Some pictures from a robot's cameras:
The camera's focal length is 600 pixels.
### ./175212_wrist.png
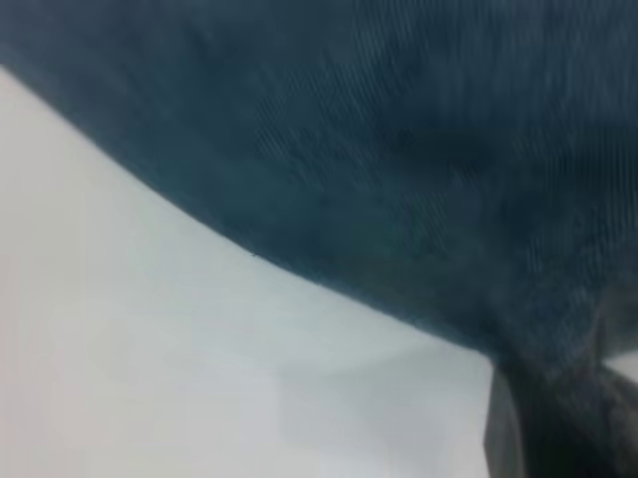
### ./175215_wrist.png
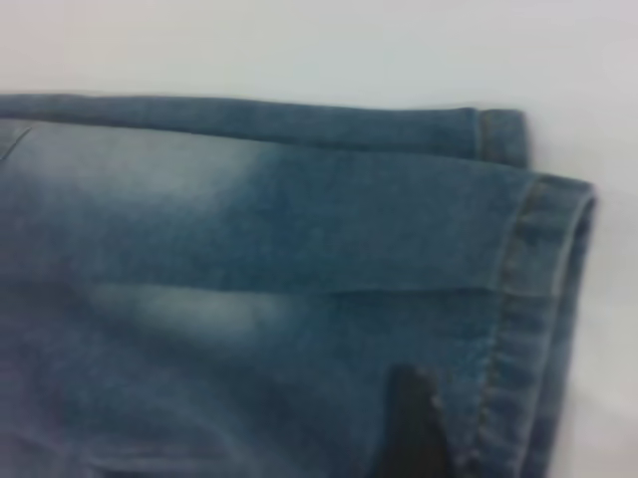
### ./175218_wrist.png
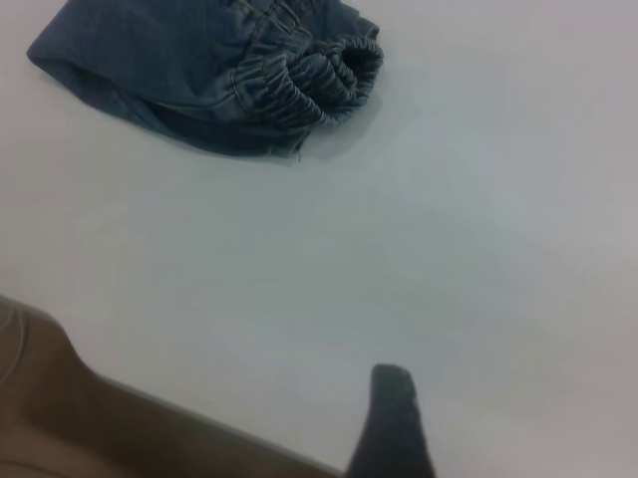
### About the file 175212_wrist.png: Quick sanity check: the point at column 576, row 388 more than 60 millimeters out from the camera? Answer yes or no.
yes

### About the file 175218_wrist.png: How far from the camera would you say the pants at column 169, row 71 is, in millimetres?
476

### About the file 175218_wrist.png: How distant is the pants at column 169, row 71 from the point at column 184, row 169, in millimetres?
78

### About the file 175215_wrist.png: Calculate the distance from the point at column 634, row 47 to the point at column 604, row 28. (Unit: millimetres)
15

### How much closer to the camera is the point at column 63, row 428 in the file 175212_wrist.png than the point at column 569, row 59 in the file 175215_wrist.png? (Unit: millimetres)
64

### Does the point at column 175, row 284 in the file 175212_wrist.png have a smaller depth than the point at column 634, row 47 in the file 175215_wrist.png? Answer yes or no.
yes

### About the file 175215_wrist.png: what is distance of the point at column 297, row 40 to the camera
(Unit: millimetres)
302

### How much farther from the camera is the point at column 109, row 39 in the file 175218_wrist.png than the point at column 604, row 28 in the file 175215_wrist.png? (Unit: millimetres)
246

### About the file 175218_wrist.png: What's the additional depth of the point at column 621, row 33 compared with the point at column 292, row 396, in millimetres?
170

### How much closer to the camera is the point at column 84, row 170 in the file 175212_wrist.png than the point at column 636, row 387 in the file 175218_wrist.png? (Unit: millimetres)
261

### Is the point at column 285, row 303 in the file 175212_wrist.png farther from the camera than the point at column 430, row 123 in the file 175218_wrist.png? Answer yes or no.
no

